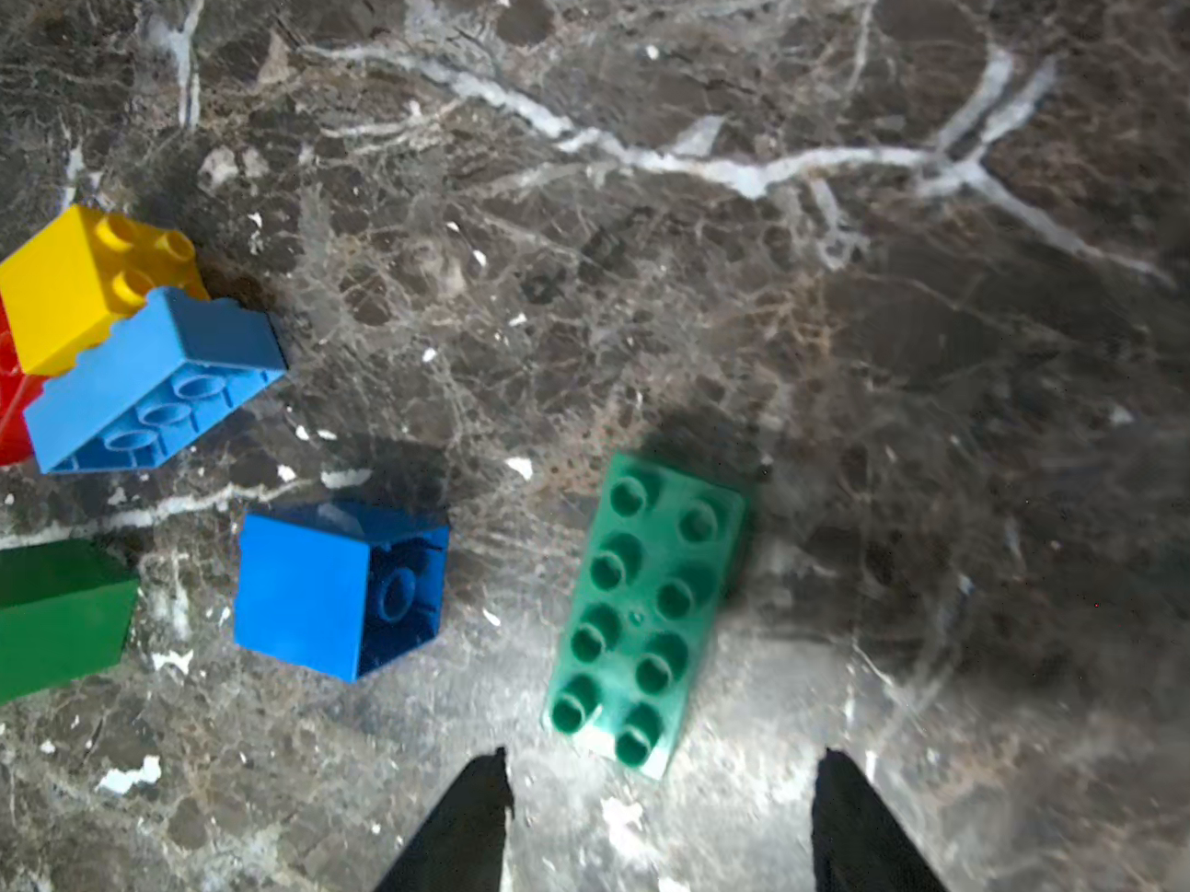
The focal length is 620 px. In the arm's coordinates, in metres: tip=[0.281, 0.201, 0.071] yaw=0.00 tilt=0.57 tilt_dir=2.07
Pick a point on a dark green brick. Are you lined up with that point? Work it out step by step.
Dark green brick: pixel (645, 608)
Where the gripper would land: (726, 659)
Offset right in the picture ~ -0.014 m
Offset up in the picture ~ 0.015 m
Picture right, in the arm's axes = (cos(yaw), sin(yaw)) = (cos(0.00), sin(0.00)) = (1.000, 0.000)
Picture up, in the arm's axes = (-sin(yaw), cos(yaw)) = (0.000, 1.000)
Move = offset right * picture right + offset up * picture up = -0.014 * (1.000, 0.000) + 0.015 * (0.000, 1.000) = (-0.014, 0.015) m
Target = tip + move = (0.281, 0.201) + (-0.014, 0.015) = (0.267, 0.216) m
Length of the move = sqrt((-0.014)**2 + 0.015**2) = 0.021 m
Lined up (within 0.02 m)? 0.021 >= 0.02, so no
